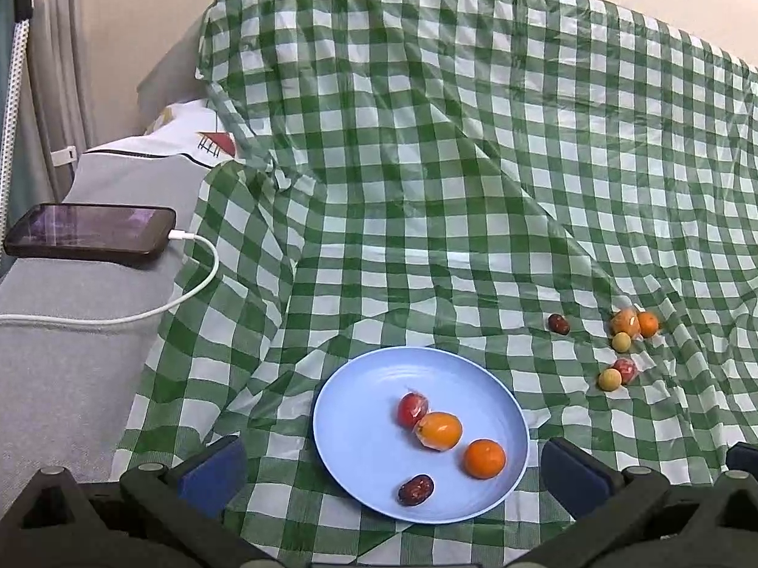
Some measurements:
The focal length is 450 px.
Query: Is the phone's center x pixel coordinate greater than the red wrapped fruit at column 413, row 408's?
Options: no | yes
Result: no
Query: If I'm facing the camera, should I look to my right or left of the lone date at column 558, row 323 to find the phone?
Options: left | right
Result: right
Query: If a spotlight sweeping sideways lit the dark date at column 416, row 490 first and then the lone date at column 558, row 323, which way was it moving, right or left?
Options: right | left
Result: right
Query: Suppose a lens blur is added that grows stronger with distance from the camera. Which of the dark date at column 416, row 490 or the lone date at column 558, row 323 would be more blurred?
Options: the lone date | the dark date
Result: the lone date
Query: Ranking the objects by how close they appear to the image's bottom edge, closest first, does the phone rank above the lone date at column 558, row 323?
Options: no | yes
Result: no
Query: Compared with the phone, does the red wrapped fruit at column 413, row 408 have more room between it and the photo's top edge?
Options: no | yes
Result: yes
